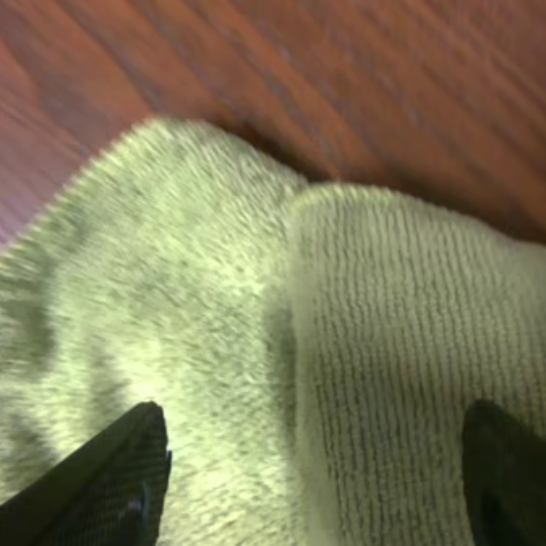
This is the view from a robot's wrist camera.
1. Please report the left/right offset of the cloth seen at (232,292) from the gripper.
left by 1.9 cm
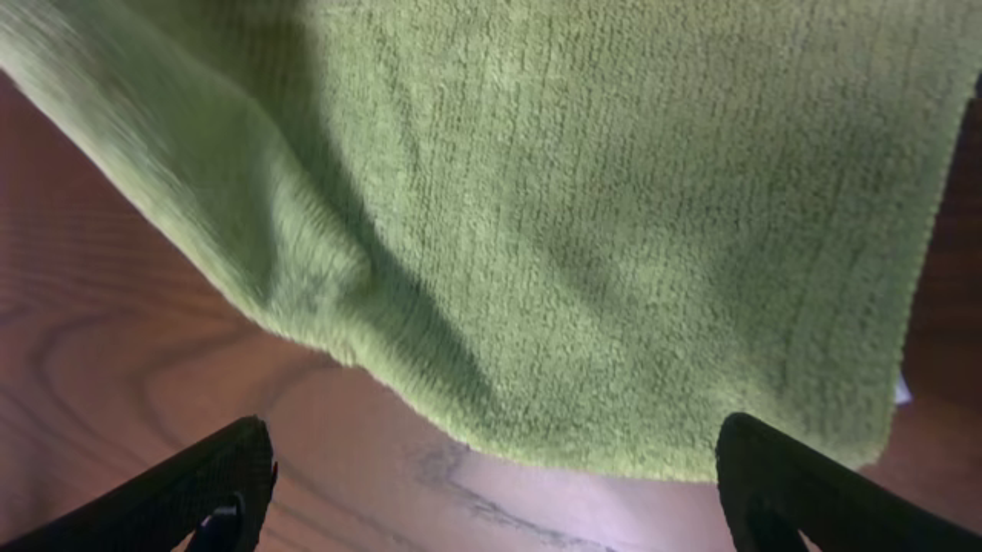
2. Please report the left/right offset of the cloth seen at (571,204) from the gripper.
right by 2.5 cm
